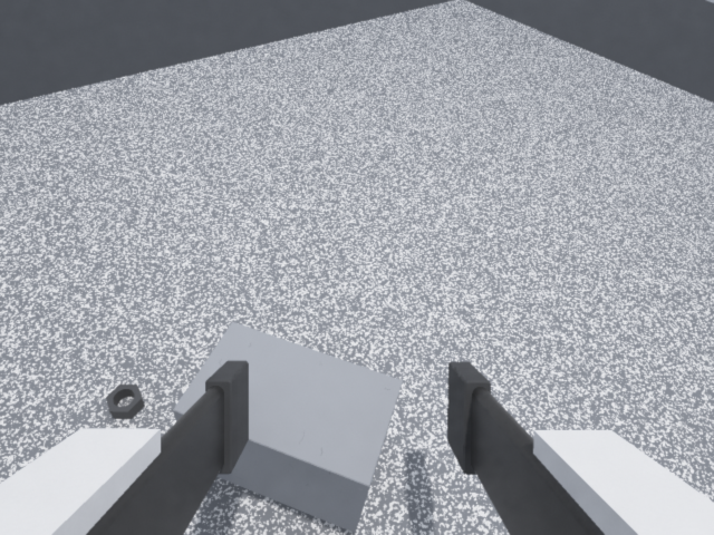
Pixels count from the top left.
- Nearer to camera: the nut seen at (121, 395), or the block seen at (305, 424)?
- the block
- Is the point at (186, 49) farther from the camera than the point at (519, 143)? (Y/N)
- Y
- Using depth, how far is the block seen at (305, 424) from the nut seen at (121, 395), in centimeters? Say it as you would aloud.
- ten centimetres
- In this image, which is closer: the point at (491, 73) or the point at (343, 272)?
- the point at (343, 272)
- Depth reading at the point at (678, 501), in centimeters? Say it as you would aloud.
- seven centimetres
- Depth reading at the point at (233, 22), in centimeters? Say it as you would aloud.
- two hundred forty-four centimetres
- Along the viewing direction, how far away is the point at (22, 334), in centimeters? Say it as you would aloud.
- twenty-three centimetres
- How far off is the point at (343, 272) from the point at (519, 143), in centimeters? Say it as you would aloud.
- twenty-one centimetres
